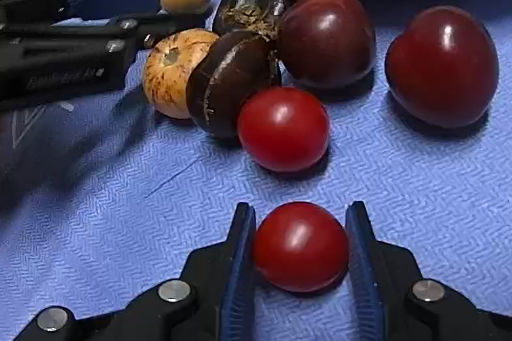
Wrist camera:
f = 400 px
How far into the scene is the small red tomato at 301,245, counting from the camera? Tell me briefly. Its depth is about 4.2 inches.
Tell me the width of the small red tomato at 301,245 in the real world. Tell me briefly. Approximately 1.1 inches.
